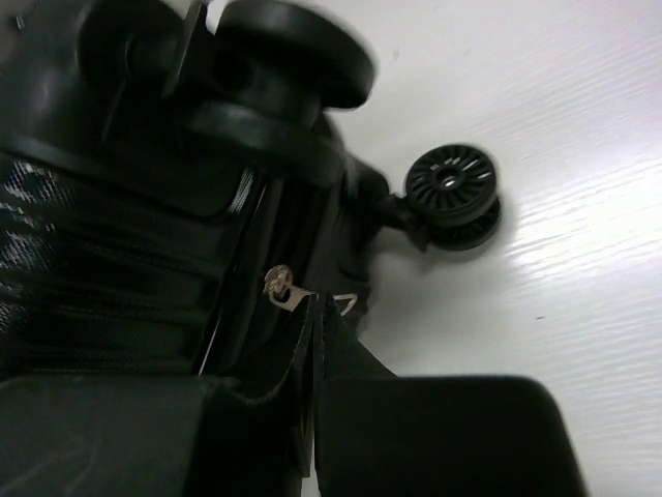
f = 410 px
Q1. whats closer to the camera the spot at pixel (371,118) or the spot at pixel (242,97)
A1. the spot at pixel (242,97)

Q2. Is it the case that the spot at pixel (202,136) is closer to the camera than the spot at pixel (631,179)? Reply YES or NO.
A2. YES

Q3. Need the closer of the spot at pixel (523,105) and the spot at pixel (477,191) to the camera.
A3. the spot at pixel (477,191)

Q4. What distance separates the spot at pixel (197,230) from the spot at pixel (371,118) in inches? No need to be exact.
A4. around 8 inches

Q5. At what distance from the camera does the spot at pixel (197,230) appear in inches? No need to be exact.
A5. around 6 inches

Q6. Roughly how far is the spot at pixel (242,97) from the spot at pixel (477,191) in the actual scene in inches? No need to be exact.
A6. around 5 inches

